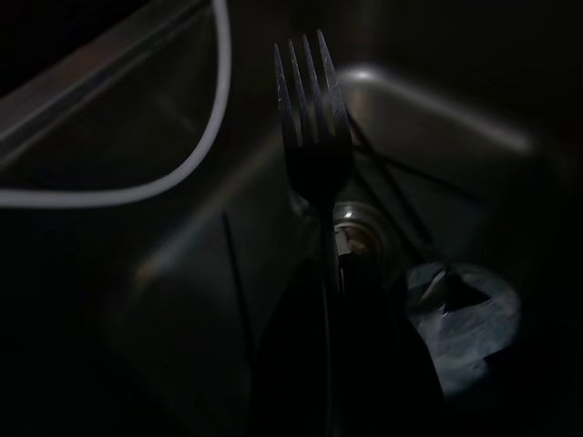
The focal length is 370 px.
Depth estimate for the spot at pixel <393, 71>, please. Use centimetres. Answer in a sentence. Answer: The camera is separated from the spot at pixel <393, 71> by 49 centimeters.
Between the spot at pixel <393, 71> and the spot at pixel <117, 139>, what's the distance (centimetres)? Answer in a sentence. Answer: The real-world distance between the spot at pixel <393, 71> and the spot at pixel <117, 139> is approximately 36 centimeters.
Seen from the camera, which is farther off, the spot at pixel <117, 57> or the spot at pixel <434, 157>? Answer in a sentence. Answer: Between the spot at pixel <117, 57> and the spot at pixel <434, 157>, the more distant from the lens is the spot at pixel <434, 157>.
Can you tell how far the spot at pixel <234, 286> is from the camera (centimetres)? Answer in a sentence. Answer: The image puts the spot at pixel <234, 286> at a depth of 39 centimeters.
Could you work out the distance between the spot at pixel <434, 157> and the spot at pixel <234, 286> (centimetres)? Answer in a sentence. Answer: The Euclidean distance from the spot at pixel <434, 157> to the spot at pixel <234, 286> measures 28 centimeters.
The spot at pixel <117, 139> vs the spot at pixel <134, 304>, which is nearer the lens? Answer in a sentence. Answer: Of the spot at pixel <117, 139> and the spot at pixel <134, 304>, the camera is closer to the spot at pixel <117, 139>.
At what distance from the camera does the spot at pixel <199, 420> appear (centimetres)? Answer in a sentence. Answer: Measured from the camera, the spot at pixel <199, 420> is 32 centimeters away.
